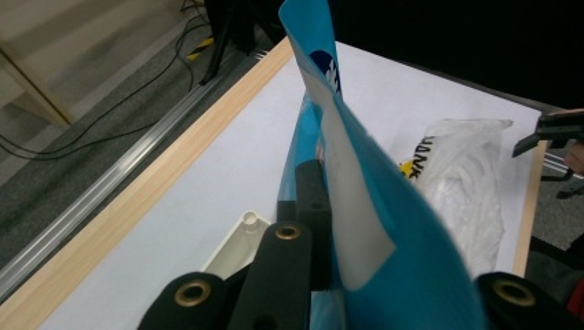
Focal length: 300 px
Please estimate how far point [480, 184] lies from the bag seen at [460, 180]. Reply in plain English.
=> I get 2.7cm.
The bag seen at [460, 180] — depth? Reply in plain English.
=> 46.7cm.
camera distance: point [153, 113] less than point [313, 191]? Return a boolean.
=> False
Let me know the depth of point [480, 184]. Reply in plain English.
=> Looks like 45.3cm.
